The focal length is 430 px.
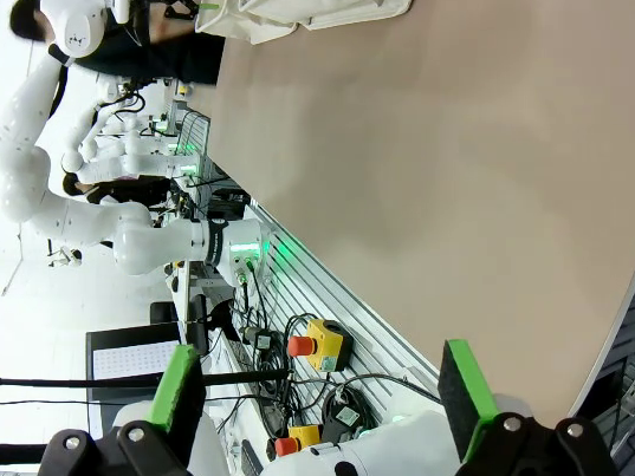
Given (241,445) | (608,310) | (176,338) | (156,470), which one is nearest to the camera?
(156,470)

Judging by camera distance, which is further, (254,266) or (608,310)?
(254,266)

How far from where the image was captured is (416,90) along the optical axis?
0.396 m

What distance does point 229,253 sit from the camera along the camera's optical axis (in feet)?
3.723

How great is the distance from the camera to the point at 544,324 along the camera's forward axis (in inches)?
10.41

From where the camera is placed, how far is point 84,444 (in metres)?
0.083

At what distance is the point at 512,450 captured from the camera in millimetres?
81

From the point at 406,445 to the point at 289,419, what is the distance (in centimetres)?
49.7

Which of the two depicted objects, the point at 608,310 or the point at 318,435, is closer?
the point at 608,310

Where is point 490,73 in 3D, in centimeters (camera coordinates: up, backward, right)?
(13.5, -31.2, 14.0)

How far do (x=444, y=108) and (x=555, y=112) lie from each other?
11.9 centimetres

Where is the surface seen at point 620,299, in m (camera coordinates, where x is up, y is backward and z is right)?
(-0.037, -0.213, 0.185)

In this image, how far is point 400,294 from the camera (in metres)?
0.412

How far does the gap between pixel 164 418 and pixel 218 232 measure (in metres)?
1.074

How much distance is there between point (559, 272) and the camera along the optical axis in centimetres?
25.6

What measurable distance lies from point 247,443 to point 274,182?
75.8 cm

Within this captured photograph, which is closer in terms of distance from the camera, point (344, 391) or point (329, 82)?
point (329, 82)

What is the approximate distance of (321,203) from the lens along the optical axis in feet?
1.862

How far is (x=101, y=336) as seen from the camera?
137.4 centimetres

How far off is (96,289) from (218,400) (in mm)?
4009

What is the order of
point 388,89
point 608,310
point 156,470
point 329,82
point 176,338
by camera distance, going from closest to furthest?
point 156,470 < point 608,310 < point 388,89 < point 329,82 < point 176,338

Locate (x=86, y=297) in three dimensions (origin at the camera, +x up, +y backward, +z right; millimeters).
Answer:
(-670, -4418, -2665)

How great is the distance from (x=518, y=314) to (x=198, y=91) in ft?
8.301
